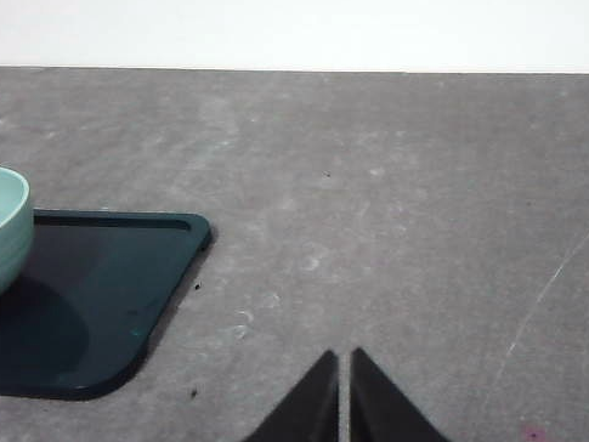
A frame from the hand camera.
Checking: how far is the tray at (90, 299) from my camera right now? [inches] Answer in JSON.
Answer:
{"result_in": 13.2}
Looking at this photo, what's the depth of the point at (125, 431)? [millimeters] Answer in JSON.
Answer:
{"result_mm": 255}
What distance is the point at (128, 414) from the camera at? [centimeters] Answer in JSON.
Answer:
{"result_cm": 26.3}
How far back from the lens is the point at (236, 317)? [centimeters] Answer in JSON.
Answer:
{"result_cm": 31.5}
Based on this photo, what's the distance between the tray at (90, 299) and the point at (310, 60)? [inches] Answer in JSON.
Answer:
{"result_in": 18.2}
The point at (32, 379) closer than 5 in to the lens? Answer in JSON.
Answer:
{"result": false}
